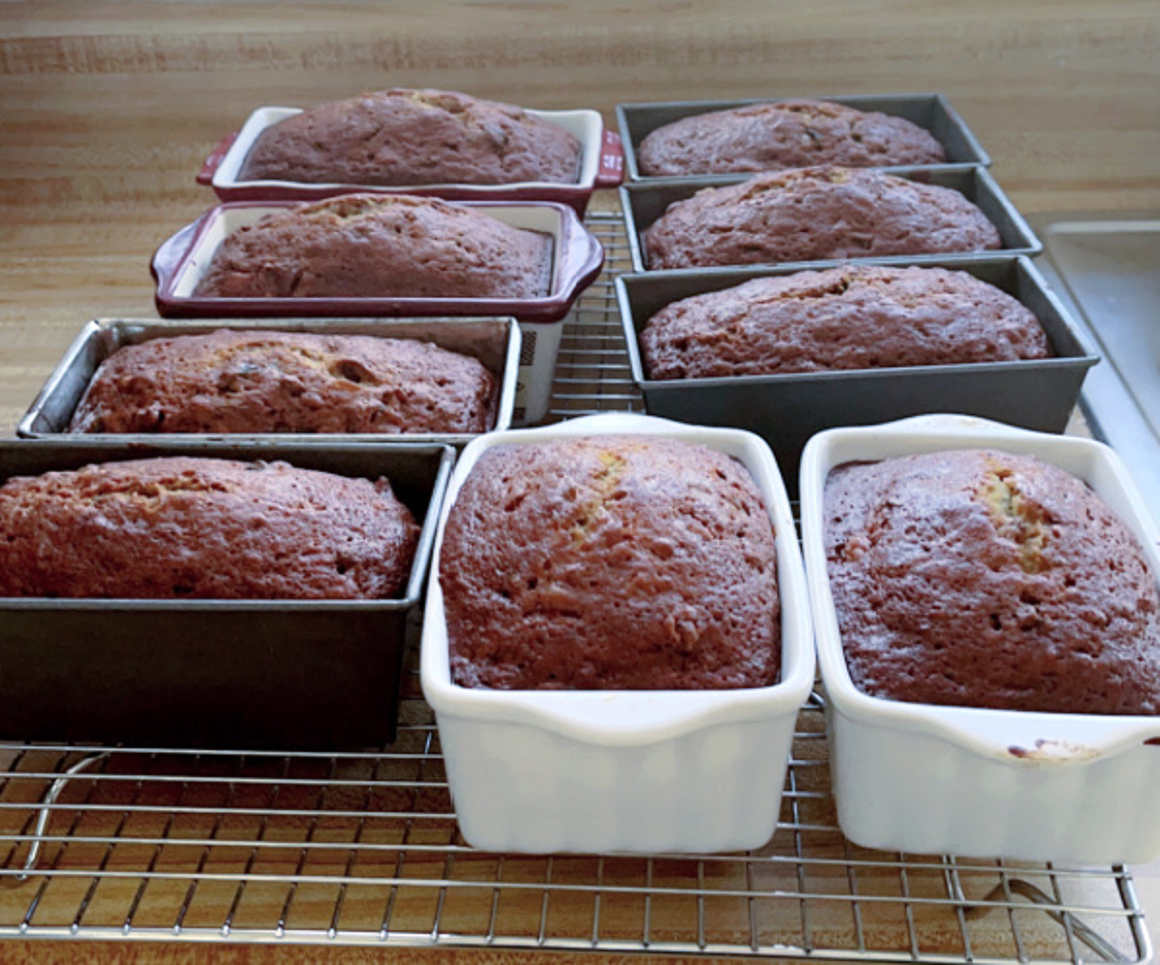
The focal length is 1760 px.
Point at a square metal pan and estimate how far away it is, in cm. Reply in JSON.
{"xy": [130, 331], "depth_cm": 57.4}
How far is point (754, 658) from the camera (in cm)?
44.6
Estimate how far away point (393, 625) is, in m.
0.45
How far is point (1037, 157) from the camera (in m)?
0.79
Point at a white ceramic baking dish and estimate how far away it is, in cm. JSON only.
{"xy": [526, 310], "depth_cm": 58.1}
